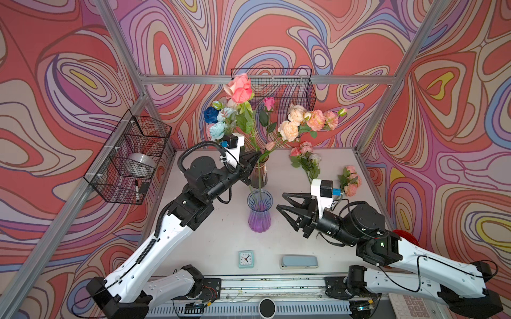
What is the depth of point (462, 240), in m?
0.638
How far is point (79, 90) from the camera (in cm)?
62.0
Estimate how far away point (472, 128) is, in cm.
61.1
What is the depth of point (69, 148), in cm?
57.8
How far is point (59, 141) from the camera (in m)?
0.550
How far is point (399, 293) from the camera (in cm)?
56.9
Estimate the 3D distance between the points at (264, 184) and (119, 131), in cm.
67.5
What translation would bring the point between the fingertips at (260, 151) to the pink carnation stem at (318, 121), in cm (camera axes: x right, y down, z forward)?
21.1, -12.1, 11.3
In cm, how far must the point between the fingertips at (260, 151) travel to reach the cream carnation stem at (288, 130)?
18.5
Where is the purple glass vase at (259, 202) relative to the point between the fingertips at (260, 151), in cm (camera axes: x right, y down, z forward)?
0.2, 19.3, 22.5
